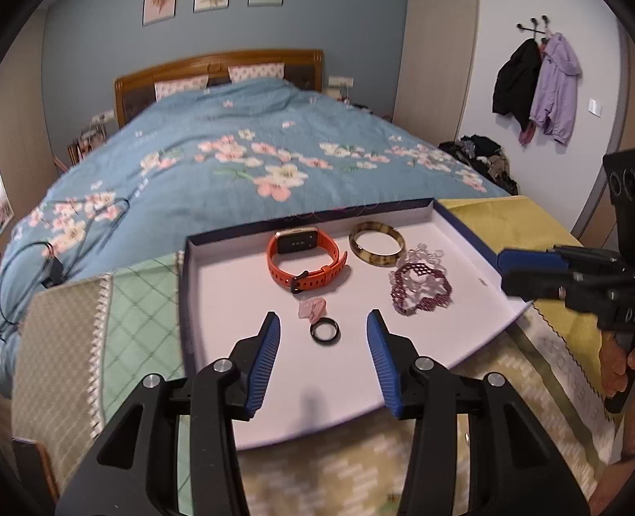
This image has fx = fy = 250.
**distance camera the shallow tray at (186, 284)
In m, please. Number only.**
0.182

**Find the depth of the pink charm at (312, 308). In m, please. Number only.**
0.196

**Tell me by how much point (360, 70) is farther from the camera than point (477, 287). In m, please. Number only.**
1.659

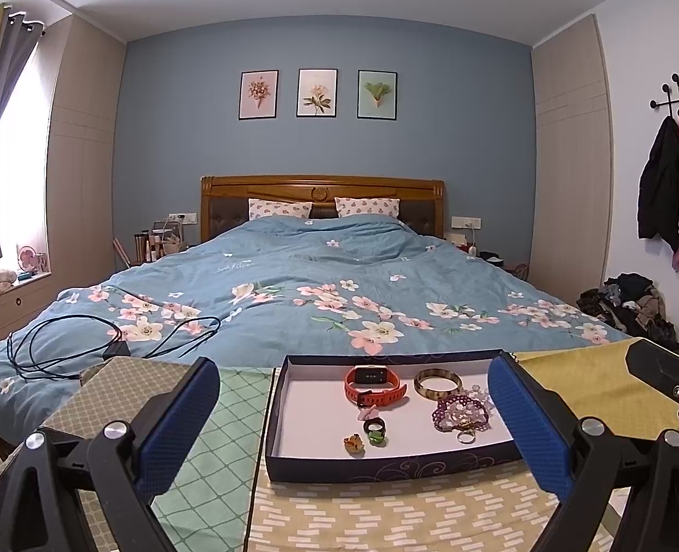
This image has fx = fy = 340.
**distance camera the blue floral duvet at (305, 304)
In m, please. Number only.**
0.811

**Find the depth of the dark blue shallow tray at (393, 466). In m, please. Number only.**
0.243

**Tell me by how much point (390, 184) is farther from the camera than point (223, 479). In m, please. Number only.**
2.103

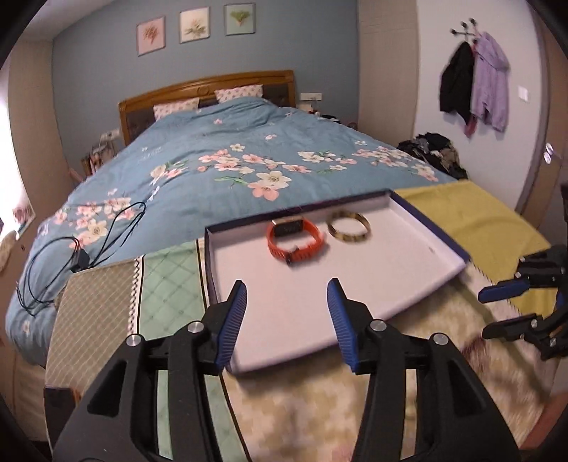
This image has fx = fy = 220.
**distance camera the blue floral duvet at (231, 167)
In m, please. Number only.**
0.613

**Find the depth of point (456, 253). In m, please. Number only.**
0.226

